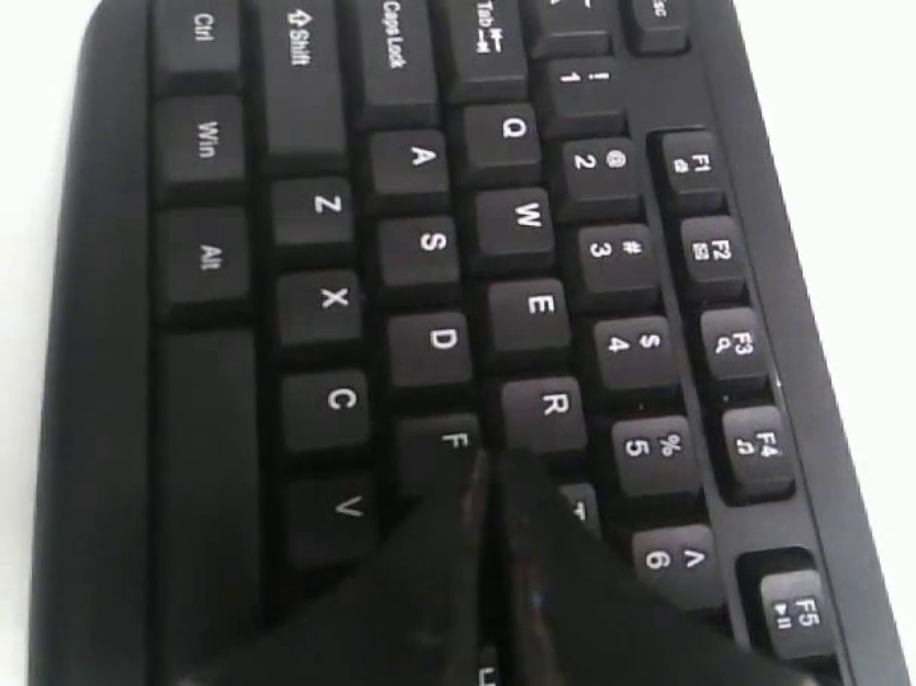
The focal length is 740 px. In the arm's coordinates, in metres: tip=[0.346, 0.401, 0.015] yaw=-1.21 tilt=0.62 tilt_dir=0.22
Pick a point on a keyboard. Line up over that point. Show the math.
Keyboard: at (384, 241)
Where the gripper would land: (486, 540)
Gap right in the picture: about -0.019 m
Gap up in the picture: about 0.053 m
Picture right, in the arm's axes = (cos(yaw), sin(yaw)) = (cos(-1.21), sin(-1.21)) = (0.353, -0.936)
Picture up, in the arm's axes = (-sin(yaw), cos(yaw)) = (0.936, 0.353)
Move = gap right * picture right + gap up * picture up = -0.019 * (0.353, -0.936) + 0.053 * (0.936, 0.353) = (0.043, 0.036) m
Goal = tip + move = (0.346, 0.401) + (0.043, 0.036) = (0.389, 0.437) m
Distance to move = sqrt(0.043^2 + 0.036^2) = 0.056 m
Lined up before the move (within 0.02 m)? 0.056 >= 0.02, so no
